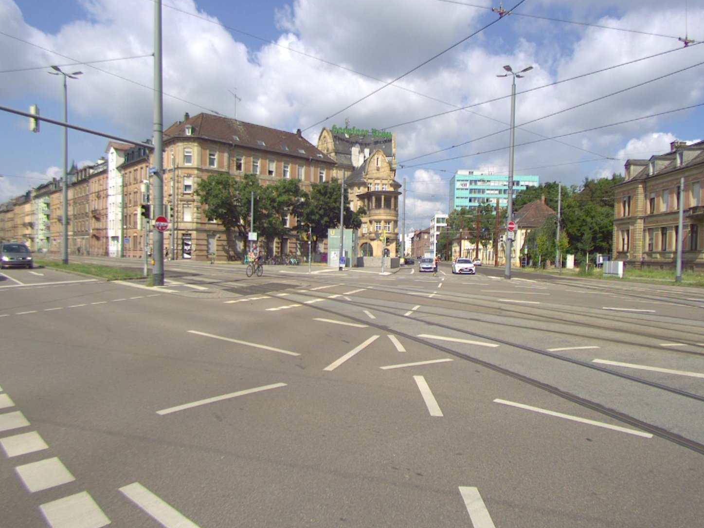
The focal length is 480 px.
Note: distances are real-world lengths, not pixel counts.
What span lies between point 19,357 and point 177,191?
5906 centimetres

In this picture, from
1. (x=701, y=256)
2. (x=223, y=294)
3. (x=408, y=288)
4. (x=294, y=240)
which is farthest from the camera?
(x=294, y=240)

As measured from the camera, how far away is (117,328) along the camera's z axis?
9.32 m

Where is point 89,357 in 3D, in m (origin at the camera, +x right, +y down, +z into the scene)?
(-3.75, 1.28, 6.89)

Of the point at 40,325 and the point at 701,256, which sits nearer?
the point at 40,325

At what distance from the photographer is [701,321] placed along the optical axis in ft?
39.6

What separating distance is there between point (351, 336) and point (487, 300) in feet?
29.4

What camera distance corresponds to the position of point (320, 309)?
1341 cm

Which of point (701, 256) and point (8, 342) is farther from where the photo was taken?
point (701, 256)

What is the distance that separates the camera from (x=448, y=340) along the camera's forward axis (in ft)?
28.5

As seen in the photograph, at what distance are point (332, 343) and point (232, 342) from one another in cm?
163

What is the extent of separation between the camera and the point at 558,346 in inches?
328

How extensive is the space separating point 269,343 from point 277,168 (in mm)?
64909

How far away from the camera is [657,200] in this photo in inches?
2208

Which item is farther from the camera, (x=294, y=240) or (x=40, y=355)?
(x=294, y=240)

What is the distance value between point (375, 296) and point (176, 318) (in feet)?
27.9

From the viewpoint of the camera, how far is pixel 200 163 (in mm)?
62418

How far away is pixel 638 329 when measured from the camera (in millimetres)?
10357

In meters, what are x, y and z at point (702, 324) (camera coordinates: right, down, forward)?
(8.33, 1.39, 11.50)

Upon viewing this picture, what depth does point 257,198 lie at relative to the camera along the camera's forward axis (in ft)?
186

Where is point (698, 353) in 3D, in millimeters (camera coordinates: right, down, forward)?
(5711, 1423, 7960)

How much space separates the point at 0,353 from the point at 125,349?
174 cm

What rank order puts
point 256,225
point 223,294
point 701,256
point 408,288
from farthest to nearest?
point 256,225, point 701,256, point 408,288, point 223,294
